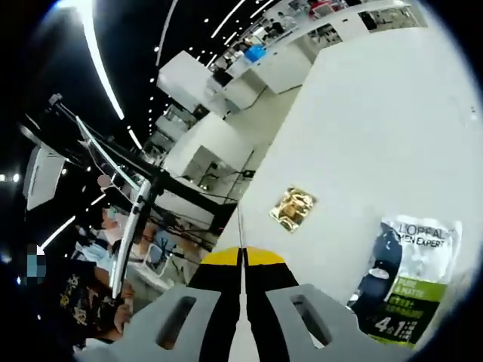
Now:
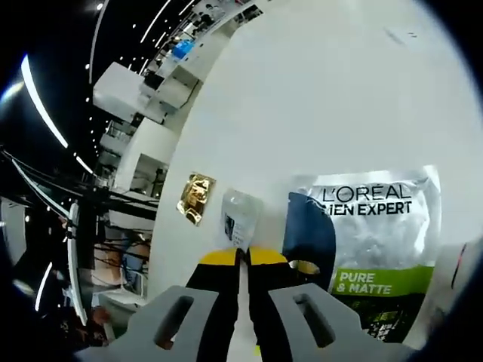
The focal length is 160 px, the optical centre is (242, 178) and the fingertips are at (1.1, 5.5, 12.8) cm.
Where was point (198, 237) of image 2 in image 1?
[292, 244]
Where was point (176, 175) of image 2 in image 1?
[266, 182]
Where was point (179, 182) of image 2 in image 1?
[272, 190]
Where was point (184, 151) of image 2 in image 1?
[276, 160]
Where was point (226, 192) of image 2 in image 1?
[325, 210]
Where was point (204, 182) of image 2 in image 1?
[306, 198]
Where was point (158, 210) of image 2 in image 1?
[241, 210]
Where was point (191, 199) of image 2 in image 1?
[288, 209]
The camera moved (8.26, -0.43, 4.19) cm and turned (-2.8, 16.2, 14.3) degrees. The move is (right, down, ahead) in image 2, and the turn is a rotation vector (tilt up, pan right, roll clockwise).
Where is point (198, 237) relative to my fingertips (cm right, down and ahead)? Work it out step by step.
Match in image 1: (292, 244)
Lens distortion: too large to triangulate
Estimated depth: about 18.1 cm
Right of the camera: about -5.4 cm
Down from the camera: about 7.3 cm
From the fingertips = (right, down, depth) - fingertips = (-5.4, 7.3, 18.1) - (1.1, 5.5, 12.8) = (-6.5, 1.8, 5.3) cm
Would closing now pinch that exact spot? no
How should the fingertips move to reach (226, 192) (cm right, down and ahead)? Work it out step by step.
Match in image 1: (325, 210)
Lens distortion: too large to triangulate
Estimated depth: about 17.3 cm
Right of the camera = (x - centre x) * depth / focal length = (226 - 242) * 17.3 / 160 = -1.7 cm
Down from the camera = (y - centre y) * depth / focal length = (192 - 178) * 17.3 / 160 = 1.5 cm
From the fingertips = (right, down, depth) - fingertips = (-1.7, 1.5, 17.3) - (1.1, 5.5, 12.8) = (-2.8, -4.0, 4.5) cm
Would closing now pinch that exact spot? no
